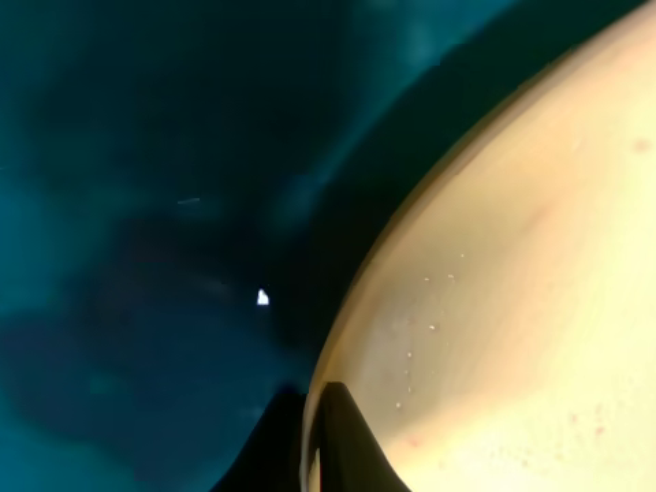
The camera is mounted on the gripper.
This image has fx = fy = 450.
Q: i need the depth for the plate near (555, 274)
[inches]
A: 3.9 in
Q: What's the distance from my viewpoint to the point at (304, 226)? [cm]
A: 8.8 cm
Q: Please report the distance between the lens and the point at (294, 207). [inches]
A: 3.4 in
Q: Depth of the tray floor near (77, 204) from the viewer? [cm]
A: 8.2 cm
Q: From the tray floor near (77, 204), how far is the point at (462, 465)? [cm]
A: 10.3 cm
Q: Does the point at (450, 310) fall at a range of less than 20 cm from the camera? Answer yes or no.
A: yes
